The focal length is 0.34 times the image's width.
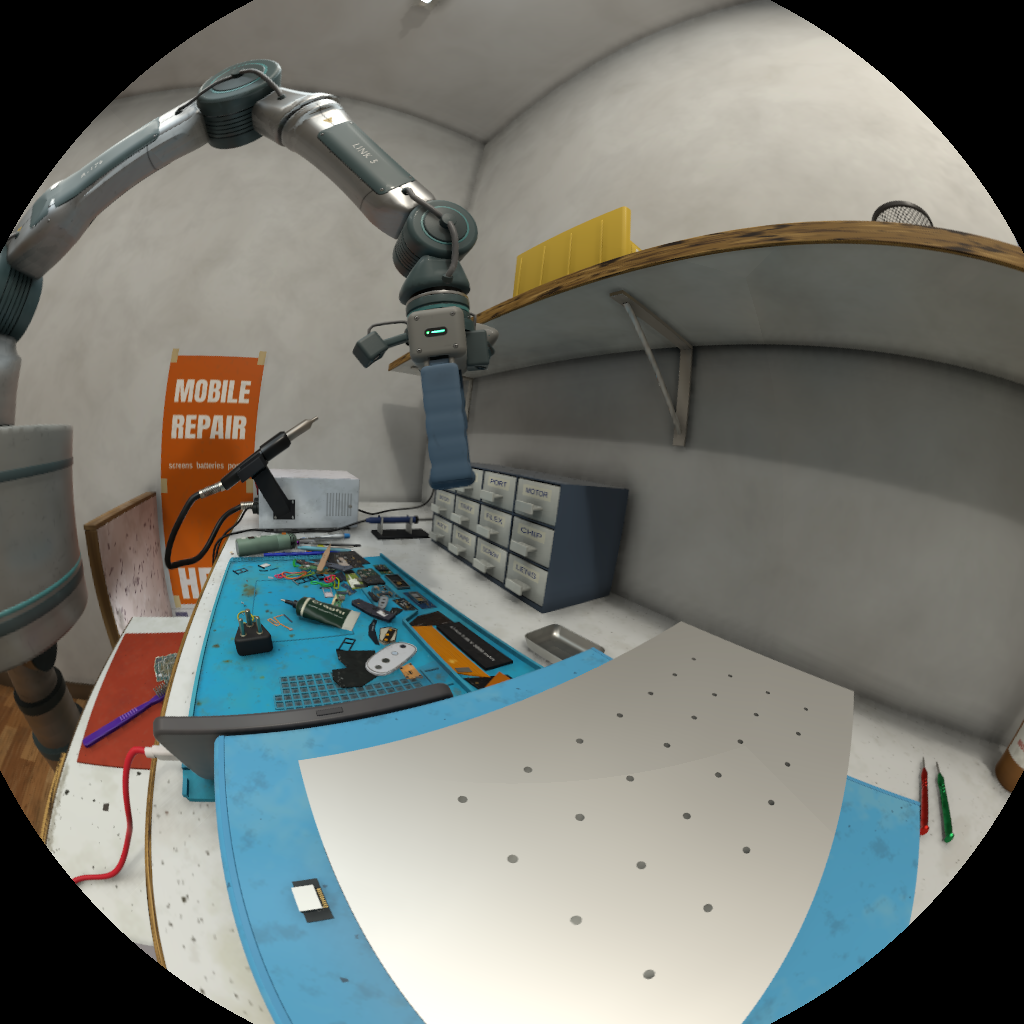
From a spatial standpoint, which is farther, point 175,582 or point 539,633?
point 175,582

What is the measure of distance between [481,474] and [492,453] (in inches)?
11.30

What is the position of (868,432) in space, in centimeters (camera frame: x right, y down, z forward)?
(42.3, -9.4, 24.5)

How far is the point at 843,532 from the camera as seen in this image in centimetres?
27.9

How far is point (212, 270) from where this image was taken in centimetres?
59.3

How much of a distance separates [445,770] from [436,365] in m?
0.261

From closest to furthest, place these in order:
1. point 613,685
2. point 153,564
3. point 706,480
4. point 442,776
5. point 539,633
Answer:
1. point 442,776
2. point 613,685
3. point 539,633
4. point 706,480
5. point 153,564

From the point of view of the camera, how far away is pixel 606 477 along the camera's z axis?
0.585 metres

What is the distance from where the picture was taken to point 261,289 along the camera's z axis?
72.3cm

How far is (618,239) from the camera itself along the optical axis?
0.323 m

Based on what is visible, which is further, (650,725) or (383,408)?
(383,408)

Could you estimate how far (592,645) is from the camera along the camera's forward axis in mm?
367

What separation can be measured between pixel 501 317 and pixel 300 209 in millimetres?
1039

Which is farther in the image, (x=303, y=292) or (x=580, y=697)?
(x=303, y=292)

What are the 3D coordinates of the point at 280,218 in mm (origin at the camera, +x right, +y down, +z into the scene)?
(-770, -976, 663)

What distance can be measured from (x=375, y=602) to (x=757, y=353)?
2.027 ft

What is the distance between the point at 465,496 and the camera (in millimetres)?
636

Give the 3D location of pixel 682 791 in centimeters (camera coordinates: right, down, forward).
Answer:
(4.6, 7.5, 6.3)

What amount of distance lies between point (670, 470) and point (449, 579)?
1.279 feet

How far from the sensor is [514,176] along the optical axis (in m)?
0.784

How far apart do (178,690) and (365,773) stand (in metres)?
0.283

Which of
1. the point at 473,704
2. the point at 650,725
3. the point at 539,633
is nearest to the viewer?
the point at 650,725

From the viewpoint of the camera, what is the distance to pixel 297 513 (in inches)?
25.84
